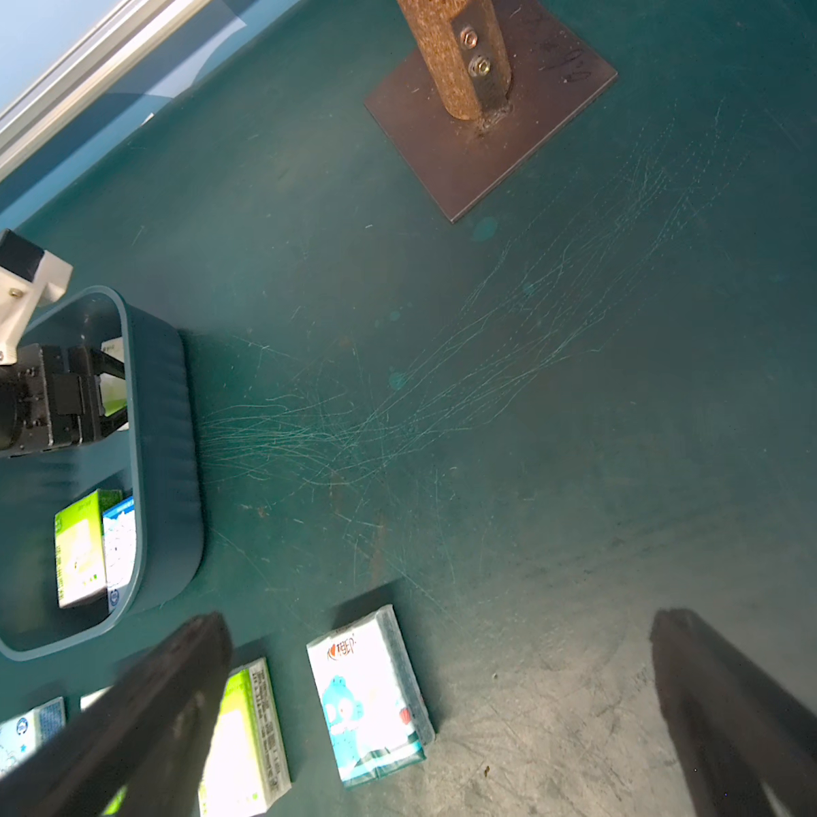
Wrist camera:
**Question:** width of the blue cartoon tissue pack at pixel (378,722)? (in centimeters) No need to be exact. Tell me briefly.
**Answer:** It measures about 6 centimetres.

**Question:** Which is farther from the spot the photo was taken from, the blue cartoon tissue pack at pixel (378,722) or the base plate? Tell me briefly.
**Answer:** Probably the base plate.

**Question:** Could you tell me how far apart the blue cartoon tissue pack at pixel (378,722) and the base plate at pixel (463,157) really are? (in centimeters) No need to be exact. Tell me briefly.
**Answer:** Straight line: 35 centimetres.

